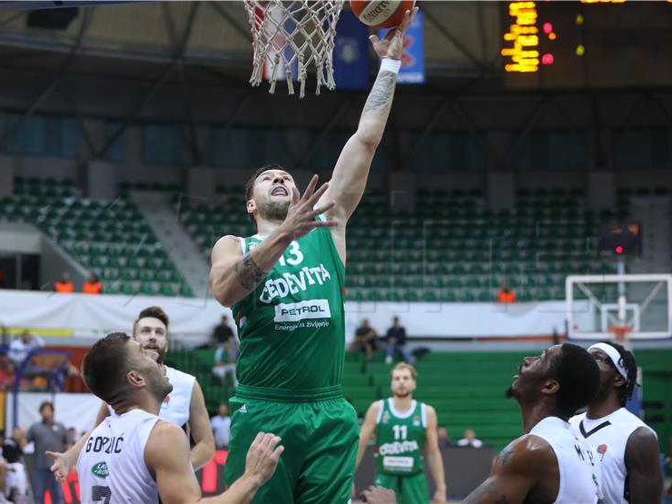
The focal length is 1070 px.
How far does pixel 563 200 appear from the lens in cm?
2904

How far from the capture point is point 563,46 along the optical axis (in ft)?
62.9

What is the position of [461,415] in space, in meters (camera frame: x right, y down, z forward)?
(2.49, 3.24, 21.22)

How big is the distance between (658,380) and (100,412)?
60.2 feet

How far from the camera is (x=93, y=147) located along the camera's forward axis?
95.9 feet

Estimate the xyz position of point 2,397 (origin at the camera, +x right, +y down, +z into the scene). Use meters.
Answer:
(-5.61, 2.44, 17.97)

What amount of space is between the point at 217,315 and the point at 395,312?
408 centimetres

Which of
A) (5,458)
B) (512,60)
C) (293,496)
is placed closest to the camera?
(293,496)

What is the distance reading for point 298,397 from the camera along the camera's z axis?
4886 mm

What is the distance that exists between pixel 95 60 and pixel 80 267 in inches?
249

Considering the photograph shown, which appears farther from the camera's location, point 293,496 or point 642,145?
point 642,145

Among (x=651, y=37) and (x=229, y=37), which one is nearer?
(x=651, y=37)

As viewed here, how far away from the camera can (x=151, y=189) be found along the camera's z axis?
28.8 meters

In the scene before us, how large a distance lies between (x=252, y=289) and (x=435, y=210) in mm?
24629

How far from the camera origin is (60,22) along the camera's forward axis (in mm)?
22762

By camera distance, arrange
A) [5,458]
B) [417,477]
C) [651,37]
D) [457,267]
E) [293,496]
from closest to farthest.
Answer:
[293,496] → [417,477] → [5,458] → [651,37] → [457,267]

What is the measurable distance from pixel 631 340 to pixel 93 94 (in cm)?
1644

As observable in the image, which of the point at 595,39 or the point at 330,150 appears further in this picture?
the point at 330,150

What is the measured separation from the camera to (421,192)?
29.8m

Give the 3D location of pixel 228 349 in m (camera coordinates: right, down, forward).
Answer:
(-2.17, 1.96, 21.61)

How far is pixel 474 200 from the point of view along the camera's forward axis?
29.5 metres

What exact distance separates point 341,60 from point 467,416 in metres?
9.11

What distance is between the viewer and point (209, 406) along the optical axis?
2092 cm
